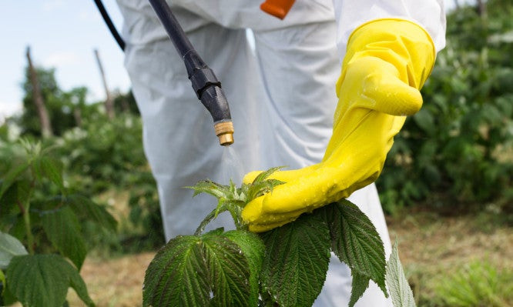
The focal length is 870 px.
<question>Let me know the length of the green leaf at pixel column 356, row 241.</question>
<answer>10.4 centimeters.</answer>
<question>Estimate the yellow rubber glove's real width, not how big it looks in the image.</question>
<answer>9.5 centimeters.</answer>
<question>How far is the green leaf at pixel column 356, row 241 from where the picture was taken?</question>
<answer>85.3 centimeters.</answer>
